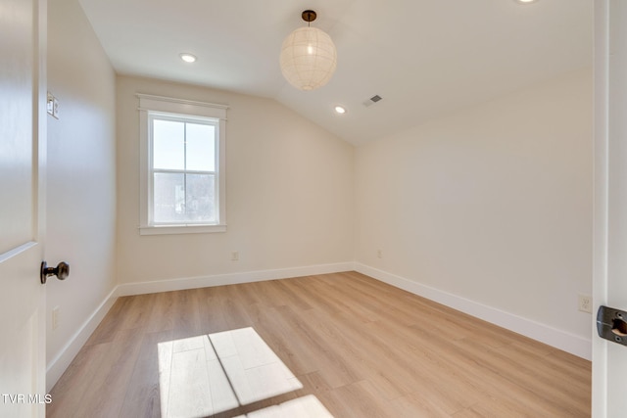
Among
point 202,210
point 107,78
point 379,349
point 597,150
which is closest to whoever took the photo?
point 597,150

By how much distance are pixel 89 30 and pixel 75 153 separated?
1141mm

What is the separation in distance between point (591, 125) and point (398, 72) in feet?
5.01

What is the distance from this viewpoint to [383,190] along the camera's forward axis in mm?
3871

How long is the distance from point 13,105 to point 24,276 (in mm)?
400

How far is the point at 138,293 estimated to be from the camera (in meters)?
3.26

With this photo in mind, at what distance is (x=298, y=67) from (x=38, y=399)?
2.08 meters

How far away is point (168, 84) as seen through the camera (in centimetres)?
341

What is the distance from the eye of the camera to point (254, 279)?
382 centimetres

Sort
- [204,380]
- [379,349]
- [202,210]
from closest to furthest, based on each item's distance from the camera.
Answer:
[204,380] → [379,349] → [202,210]

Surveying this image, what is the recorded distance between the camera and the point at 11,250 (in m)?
0.60

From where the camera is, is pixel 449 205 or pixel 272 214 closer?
pixel 449 205

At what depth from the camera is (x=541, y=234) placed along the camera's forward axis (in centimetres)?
220

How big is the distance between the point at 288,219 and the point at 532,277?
113 inches

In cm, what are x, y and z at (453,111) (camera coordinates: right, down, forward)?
(146, -103, 285)

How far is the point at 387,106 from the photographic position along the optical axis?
3.16 m

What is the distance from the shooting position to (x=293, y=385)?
1.67m

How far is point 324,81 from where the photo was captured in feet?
6.83

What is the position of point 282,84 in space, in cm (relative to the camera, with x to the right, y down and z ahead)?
(-39, -158, 345)

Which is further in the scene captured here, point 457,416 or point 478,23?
point 478,23

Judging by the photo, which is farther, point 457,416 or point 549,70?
point 549,70

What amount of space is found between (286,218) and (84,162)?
2417mm

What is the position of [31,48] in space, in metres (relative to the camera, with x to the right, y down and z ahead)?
(-0.77, -0.44, 0.74)
